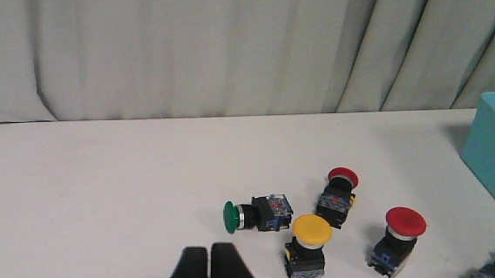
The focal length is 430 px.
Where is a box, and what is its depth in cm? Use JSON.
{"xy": [478, 154], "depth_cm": 59.2}
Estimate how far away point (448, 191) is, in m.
0.577
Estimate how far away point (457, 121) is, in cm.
70.5
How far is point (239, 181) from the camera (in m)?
0.581
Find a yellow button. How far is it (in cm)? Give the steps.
Pixel: (312, 230)
Opposite edges: (293, 230), (331, 230)
Apparent size = 331 − 293 = 38 px
Physical size ≈ 3.8 cm
Depth = focal length × physical size ÷ apparent size = 430 × 3.8 ÷ 38 = 43.0 cm
